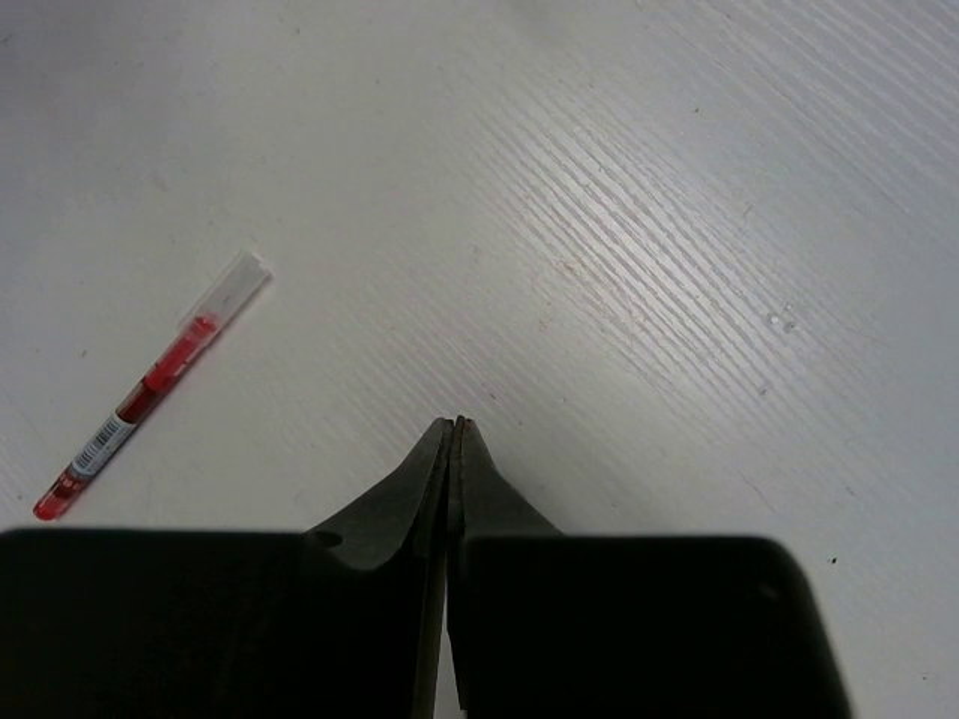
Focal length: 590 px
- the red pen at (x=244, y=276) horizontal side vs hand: left
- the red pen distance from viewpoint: 22.7 cm
